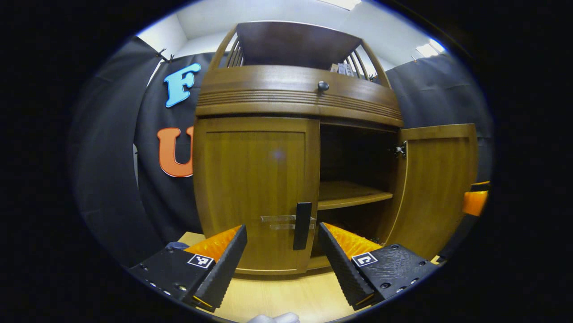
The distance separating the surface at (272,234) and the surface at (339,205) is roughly 17 centimeters.
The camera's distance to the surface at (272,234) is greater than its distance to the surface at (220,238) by 18 centimeters.
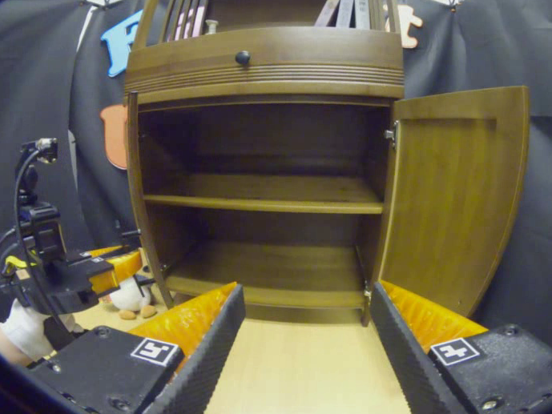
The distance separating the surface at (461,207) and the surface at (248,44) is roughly 45 centimeters.
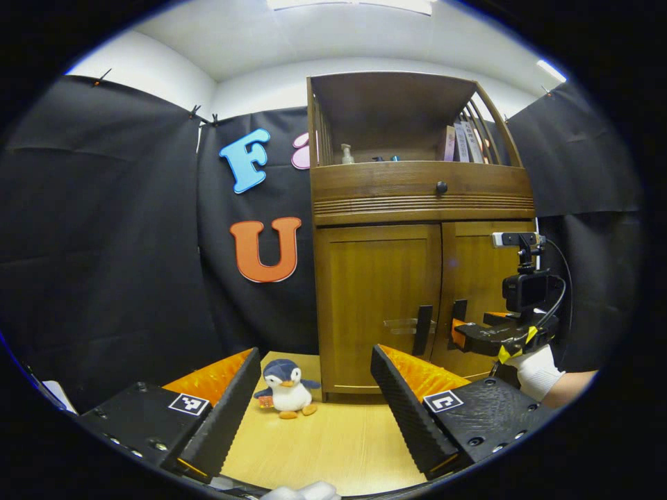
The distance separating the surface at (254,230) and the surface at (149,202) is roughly 44 centimeters.
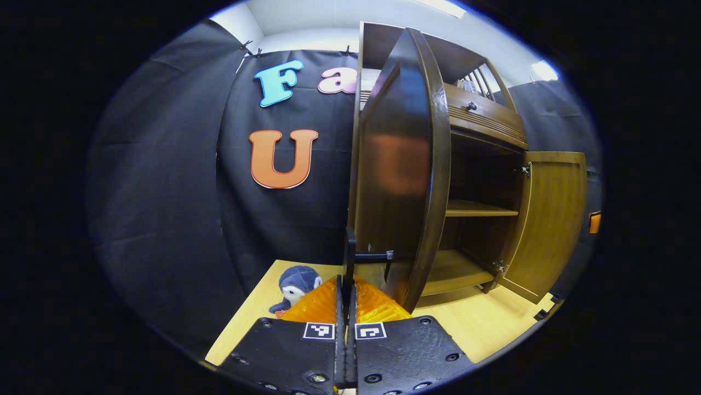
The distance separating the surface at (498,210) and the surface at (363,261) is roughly 47 centimeters.
